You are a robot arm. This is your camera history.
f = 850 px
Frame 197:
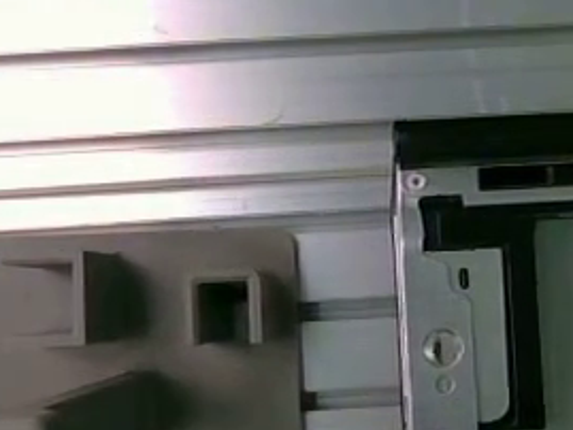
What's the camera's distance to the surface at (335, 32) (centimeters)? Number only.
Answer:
38.7
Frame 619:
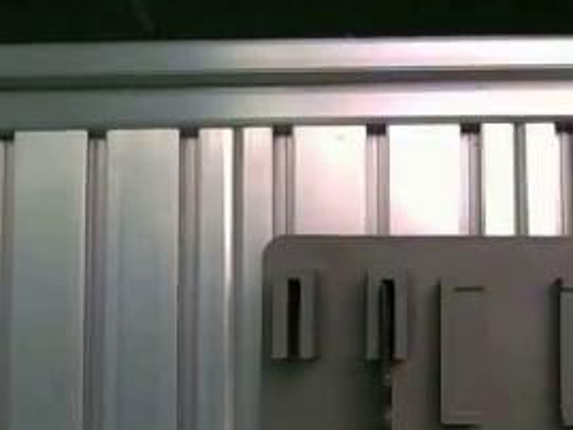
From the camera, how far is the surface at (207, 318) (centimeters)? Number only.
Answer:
35.7
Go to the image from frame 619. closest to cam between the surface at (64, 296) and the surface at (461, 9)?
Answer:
surface at (64, 296)
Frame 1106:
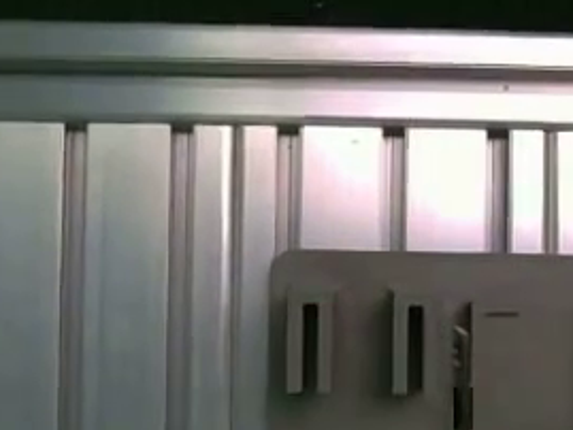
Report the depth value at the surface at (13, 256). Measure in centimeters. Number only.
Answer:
32.5
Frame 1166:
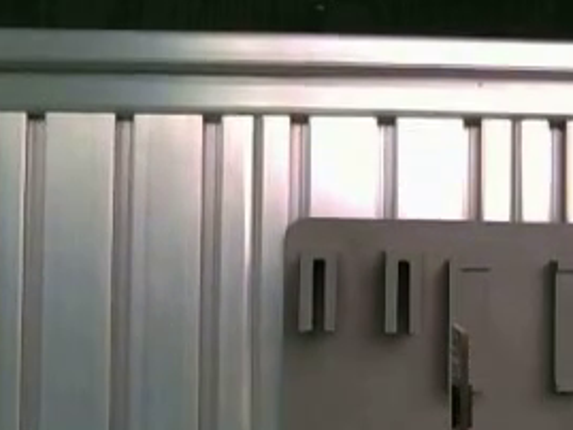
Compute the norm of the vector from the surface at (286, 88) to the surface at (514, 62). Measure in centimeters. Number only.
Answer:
10.5
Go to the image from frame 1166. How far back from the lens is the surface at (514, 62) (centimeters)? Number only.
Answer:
38.1
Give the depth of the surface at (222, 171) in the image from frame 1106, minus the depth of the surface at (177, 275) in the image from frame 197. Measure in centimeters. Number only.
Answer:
-5.8
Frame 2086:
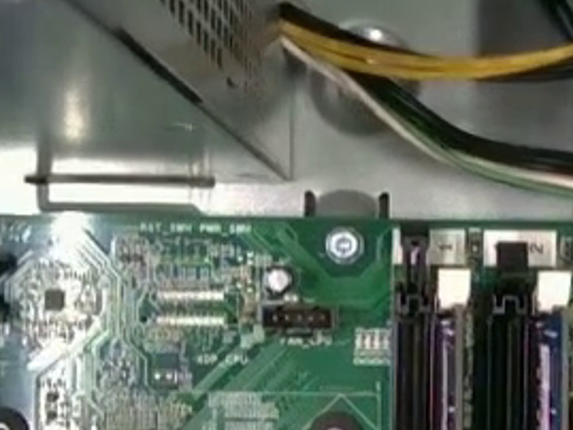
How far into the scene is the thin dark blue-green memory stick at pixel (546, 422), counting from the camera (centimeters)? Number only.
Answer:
16.7
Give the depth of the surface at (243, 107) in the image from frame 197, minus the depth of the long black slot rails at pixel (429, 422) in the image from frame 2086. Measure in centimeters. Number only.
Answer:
21.8
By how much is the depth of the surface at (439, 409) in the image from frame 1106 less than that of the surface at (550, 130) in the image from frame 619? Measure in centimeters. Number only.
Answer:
4.5
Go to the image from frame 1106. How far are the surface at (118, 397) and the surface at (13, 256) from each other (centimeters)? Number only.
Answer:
6.4
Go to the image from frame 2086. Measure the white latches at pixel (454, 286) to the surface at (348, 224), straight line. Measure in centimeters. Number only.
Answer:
3.3
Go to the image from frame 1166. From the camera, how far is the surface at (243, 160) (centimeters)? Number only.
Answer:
39.1
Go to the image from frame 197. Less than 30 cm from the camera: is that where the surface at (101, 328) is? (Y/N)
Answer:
N
